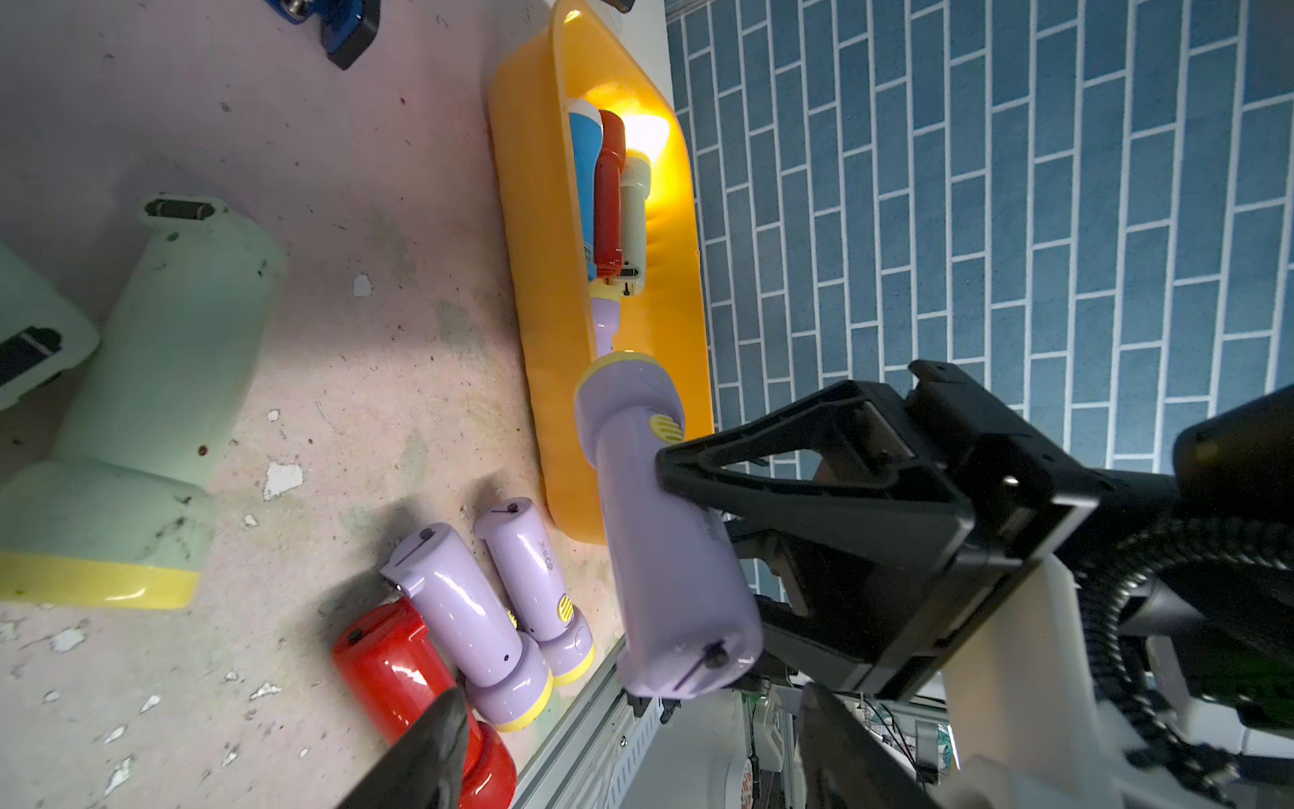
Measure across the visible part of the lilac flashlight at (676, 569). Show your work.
Actual size ≈ 10.7 cm
Edges: (637, 353), (699, 695)
Size in pixels = √((699 - 637)² + (695 - 353)²) = 348 px
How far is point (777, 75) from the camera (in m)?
0.613
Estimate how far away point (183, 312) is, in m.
0.139
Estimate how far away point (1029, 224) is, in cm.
53.9
